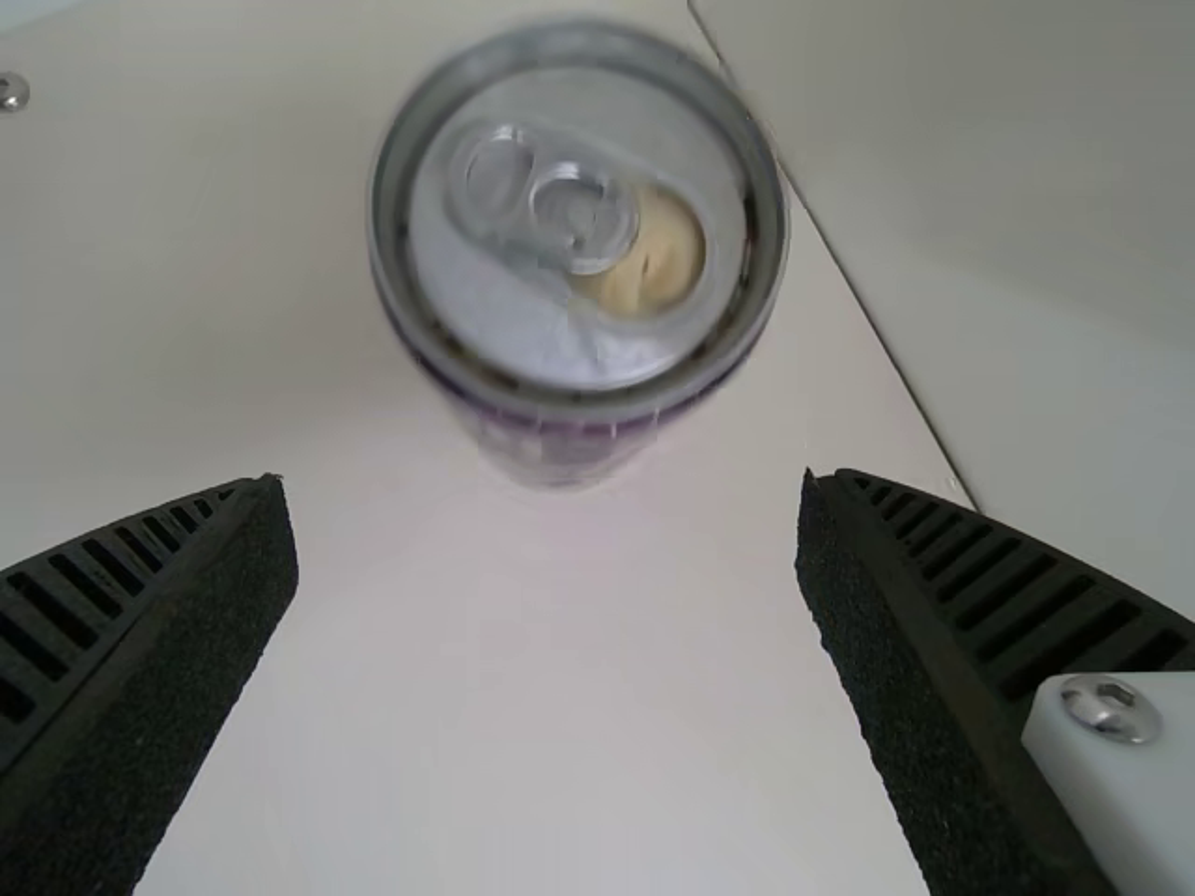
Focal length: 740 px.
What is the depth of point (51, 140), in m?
0.238
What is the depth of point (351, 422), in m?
0.236
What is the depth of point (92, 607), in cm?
8.0
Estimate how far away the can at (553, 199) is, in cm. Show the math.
Real span ≈ 14.4 cm
Opposite edges: (447, 61), (705, 396)
Span in the image = √((705 − 447)² + (396 − 61)²) = 423 px
Distance from the camera = focal length × real span ÷ span in the image = 740 × 14.4 ÷ 423 = 25.2 cm
